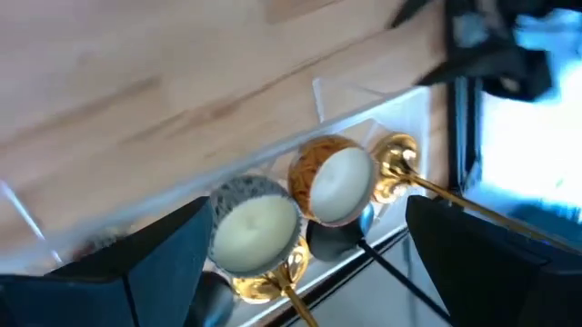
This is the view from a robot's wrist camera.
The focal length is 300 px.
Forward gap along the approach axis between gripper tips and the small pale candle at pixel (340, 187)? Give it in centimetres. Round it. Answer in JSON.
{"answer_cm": 9}

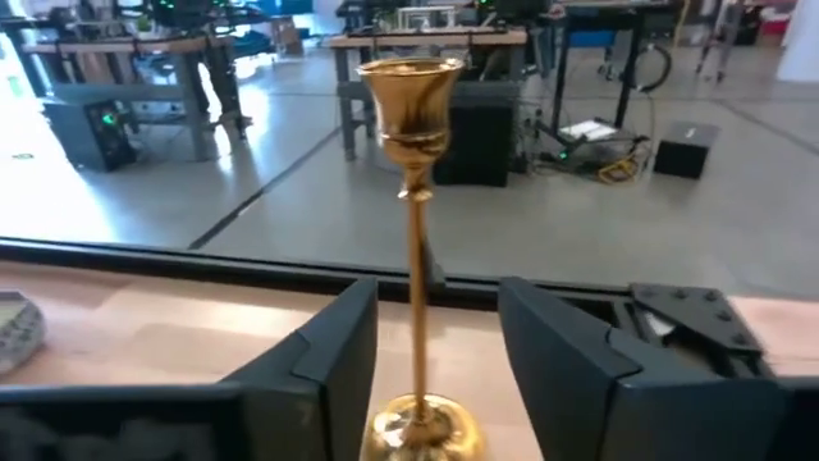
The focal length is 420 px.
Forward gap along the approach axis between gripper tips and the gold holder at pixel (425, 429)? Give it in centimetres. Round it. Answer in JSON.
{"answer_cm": 5}

